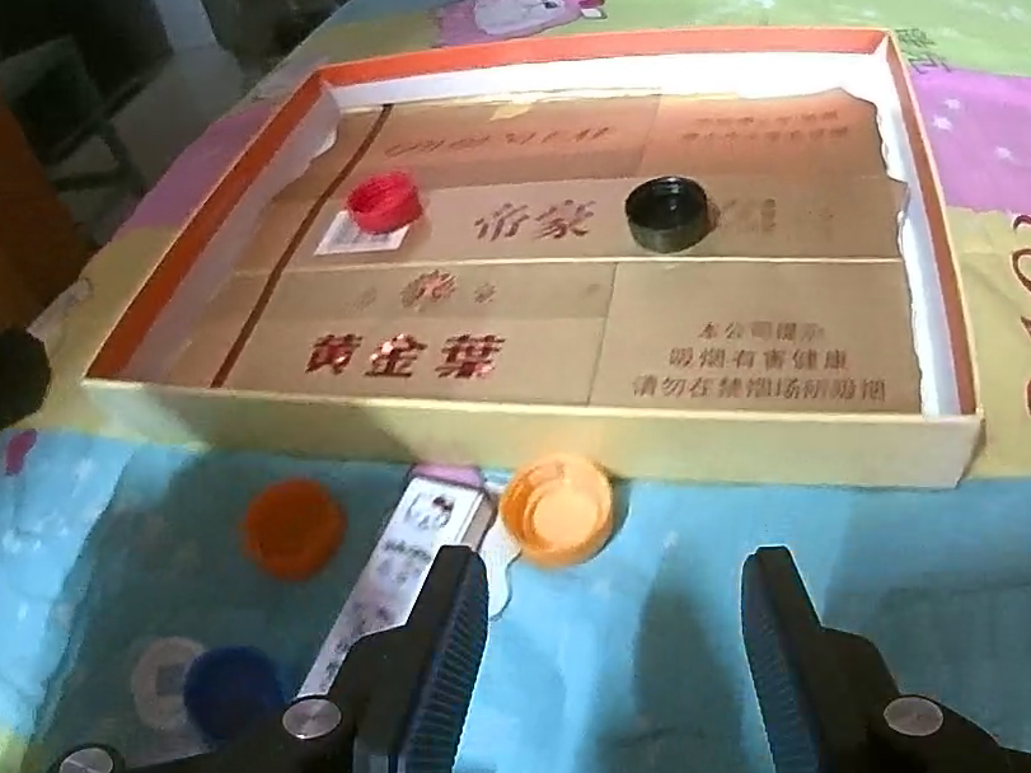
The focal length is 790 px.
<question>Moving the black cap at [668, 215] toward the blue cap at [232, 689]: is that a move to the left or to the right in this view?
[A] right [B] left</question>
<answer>B</answer>
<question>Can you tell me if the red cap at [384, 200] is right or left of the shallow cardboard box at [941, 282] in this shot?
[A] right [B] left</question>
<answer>B</answer>
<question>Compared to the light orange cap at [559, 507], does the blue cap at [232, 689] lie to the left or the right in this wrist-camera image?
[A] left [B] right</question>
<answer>A</answer>
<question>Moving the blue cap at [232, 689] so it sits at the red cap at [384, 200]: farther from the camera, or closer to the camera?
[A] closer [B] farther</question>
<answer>B</answer>
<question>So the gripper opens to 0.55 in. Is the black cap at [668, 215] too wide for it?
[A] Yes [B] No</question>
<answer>A</answer>
